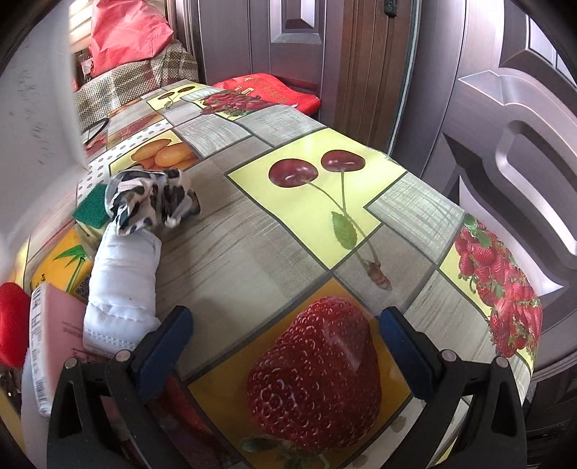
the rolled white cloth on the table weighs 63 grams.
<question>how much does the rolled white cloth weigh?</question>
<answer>the rolled white cloth weighs 63 grams.</answer>
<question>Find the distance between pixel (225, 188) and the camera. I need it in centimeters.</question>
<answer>16.9</answer>
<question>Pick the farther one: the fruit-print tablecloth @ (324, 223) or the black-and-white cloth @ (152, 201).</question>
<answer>fruit-print tablecloth</answer>
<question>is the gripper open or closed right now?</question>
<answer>the gripper is open, with a wide gap between its fingers.</answer>
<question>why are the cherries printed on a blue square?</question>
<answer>the square behind the cherries is actually yellow, not blue.</answer>
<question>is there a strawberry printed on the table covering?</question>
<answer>yes, there is.</answer>
